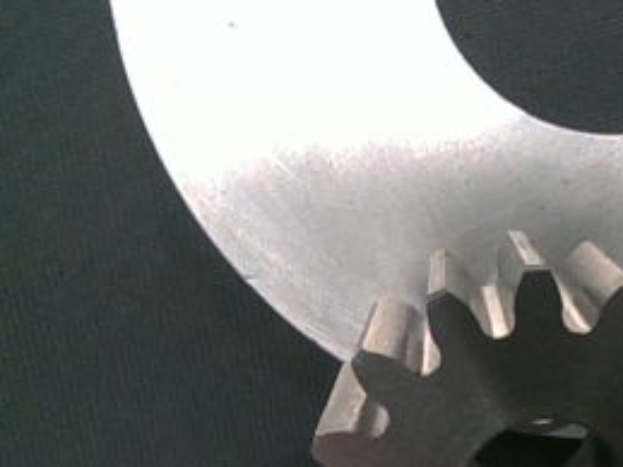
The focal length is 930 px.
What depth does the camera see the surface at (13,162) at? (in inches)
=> 5.6 inches.
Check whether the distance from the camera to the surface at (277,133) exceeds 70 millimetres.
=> Yes.
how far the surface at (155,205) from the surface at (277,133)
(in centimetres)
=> 2.3 centimetres.
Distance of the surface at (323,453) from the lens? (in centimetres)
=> 7.9 centimetres.
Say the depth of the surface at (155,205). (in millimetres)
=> 140 millimetres.
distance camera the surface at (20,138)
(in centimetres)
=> 14.2 centimetres.
